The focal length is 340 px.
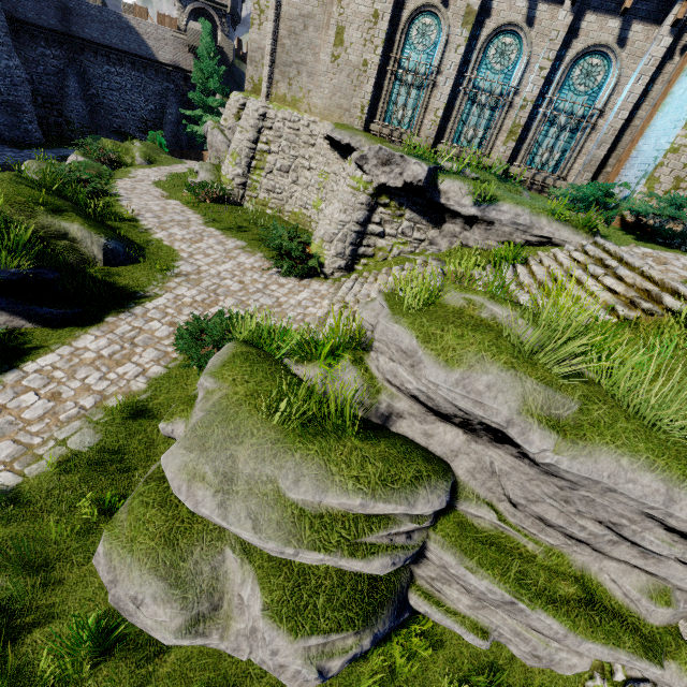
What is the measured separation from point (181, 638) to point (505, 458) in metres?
3.83

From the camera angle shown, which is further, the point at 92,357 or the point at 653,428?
the point at 92,357

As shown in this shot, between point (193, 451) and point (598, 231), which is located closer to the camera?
point (193, 451)

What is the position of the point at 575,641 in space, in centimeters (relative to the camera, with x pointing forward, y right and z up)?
(354, 240, -307)

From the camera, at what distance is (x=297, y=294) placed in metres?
10.5

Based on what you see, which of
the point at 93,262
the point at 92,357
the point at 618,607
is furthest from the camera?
the point at 93,262

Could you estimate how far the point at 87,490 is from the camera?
5172 millimetres

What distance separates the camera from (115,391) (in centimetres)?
647

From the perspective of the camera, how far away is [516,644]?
3.91 m

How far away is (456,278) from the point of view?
5.52m

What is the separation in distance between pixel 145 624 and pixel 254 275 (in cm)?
908

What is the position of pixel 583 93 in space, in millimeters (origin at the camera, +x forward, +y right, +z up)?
(12141, 8479, 8821)

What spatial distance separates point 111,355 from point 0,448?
235 cm

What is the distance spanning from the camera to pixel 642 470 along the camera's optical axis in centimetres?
316

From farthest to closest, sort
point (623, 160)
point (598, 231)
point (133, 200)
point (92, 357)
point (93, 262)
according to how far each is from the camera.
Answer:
point (133, 200)
point (623, 160)
point (598, 231)
point (93, 262)
point (92, 357)

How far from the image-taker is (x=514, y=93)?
12.7 m

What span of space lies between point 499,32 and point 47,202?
51.2 ft

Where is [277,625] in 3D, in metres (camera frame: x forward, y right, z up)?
(3.21, -0.62, -2.63)

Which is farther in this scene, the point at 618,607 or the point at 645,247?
the point at 645,247

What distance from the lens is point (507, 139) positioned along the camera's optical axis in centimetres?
1304

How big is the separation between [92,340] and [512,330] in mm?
8039

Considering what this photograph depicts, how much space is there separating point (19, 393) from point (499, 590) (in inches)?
311

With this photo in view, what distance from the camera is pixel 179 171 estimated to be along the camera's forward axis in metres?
22.8
